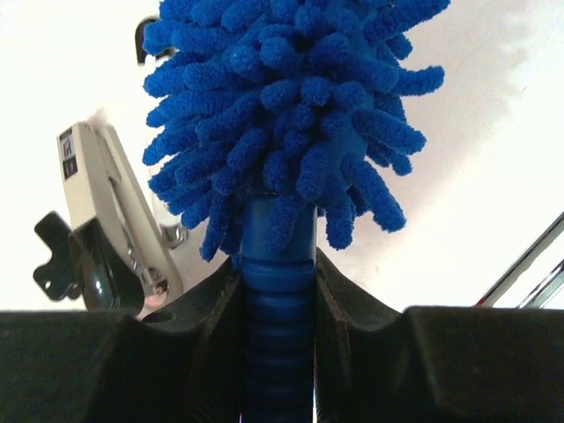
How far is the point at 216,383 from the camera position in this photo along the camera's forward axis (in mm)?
67

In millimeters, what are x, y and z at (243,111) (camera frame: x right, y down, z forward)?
(-11, -29, 100)

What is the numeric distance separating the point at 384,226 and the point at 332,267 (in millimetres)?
26

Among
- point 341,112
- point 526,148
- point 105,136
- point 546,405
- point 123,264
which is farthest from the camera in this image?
point 105,136

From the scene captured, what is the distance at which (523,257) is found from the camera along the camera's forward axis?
0.19 meters

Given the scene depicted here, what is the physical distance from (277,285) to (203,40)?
0.08m

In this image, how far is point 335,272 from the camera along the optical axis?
0.11 meters

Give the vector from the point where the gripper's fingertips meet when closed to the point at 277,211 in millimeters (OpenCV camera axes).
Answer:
(0, -18, -45)

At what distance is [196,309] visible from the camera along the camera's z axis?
0.08 metres

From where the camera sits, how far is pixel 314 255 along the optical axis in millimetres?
116

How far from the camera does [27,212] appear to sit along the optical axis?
30.6 centimetres

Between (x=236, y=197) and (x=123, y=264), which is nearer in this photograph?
(x=236, y=197)

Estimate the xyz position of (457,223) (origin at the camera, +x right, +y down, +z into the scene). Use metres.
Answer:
(0.103, 0.007, 0.201)

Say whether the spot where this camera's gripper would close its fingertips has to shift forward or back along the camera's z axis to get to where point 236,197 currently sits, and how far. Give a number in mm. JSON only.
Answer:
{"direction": "back", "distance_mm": 35}

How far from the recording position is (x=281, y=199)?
10.5 centimetres

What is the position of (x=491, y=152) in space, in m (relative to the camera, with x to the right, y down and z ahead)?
(0.119, -0.034, 0.196)

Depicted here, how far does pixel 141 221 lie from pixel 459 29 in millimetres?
245

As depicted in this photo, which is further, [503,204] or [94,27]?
[94,27]

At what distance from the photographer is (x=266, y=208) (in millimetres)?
109

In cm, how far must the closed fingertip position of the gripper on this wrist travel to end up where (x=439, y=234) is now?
11.0

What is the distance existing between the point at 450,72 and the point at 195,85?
167 mm

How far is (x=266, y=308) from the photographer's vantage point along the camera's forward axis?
108 millimetres

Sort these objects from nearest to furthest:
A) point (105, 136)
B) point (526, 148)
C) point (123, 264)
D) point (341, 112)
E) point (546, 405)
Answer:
point (546, 405) < point (341, 112) < point (526, 148) < point (123, 264) < point (105, 136)

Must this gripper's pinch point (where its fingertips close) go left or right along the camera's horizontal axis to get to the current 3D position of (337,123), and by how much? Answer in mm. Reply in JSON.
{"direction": "right", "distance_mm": 17}

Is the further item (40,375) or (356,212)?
(356,212)

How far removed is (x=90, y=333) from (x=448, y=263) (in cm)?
20.7

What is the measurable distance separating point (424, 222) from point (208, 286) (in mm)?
153
